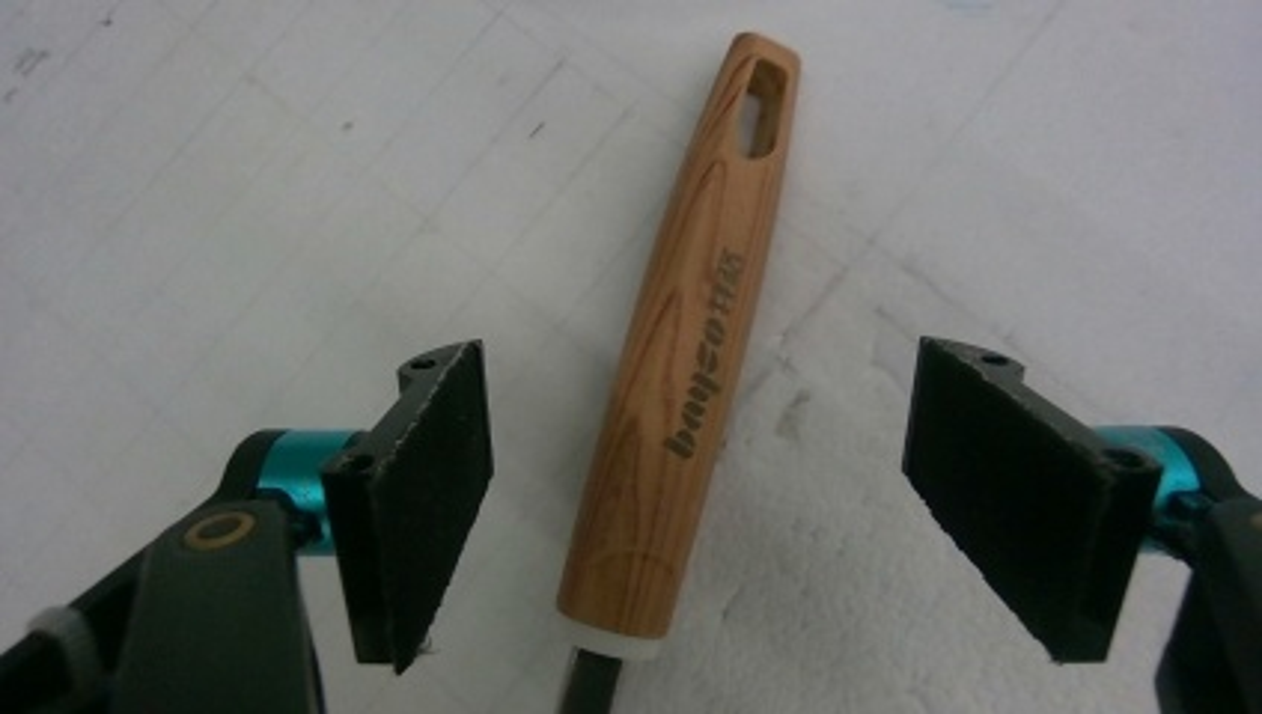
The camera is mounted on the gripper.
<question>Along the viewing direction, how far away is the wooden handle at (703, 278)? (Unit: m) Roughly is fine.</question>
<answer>around 0.12 m</answer>
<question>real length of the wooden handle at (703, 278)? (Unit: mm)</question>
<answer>around 113 mm</answer>
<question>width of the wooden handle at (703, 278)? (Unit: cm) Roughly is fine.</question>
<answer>around 2 cm</answer>
